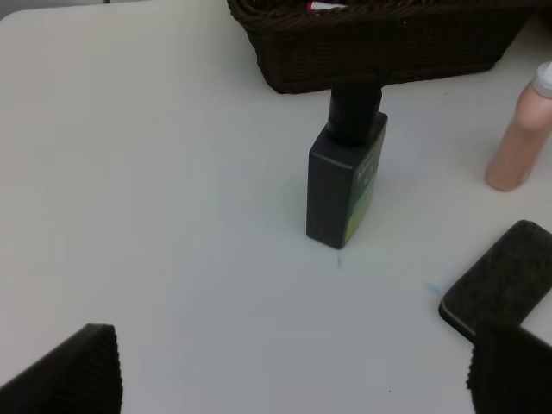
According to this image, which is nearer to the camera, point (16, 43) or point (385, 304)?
point (385, 304)

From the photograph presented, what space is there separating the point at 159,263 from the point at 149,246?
0.020 meters

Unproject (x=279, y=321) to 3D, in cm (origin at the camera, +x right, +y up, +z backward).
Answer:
(0.3, -8.6, -39.2)

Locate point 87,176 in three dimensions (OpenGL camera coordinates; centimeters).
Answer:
(-17.0, 2.6, -47.9)

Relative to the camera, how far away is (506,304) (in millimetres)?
379

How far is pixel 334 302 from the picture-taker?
400 millimetres

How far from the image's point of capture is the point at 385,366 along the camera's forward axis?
37.0cm

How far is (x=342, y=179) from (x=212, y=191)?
15.4cm

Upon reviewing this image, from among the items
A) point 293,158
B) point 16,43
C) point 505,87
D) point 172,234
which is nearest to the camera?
point 172,234

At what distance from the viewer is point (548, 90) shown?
375mm

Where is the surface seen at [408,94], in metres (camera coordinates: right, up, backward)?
(0.135, 0.113, -0.535)

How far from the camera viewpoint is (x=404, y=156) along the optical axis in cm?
48.7

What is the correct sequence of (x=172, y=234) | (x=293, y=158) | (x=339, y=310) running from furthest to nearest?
1. (x=293, y=158)
2. (x=172, y=234)
3. (x=339, y=310)

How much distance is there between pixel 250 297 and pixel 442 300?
0.465 ft

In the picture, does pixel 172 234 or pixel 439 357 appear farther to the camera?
pixel 172 234

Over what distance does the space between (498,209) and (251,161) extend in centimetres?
22.0

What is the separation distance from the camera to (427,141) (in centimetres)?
49.8

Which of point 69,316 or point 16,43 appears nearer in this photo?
point 69,316

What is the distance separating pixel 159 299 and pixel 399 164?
0.243m

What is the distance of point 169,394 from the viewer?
1.184 feet

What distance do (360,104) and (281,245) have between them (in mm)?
150

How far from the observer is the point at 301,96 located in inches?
21.07

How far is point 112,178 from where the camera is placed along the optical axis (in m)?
0.476
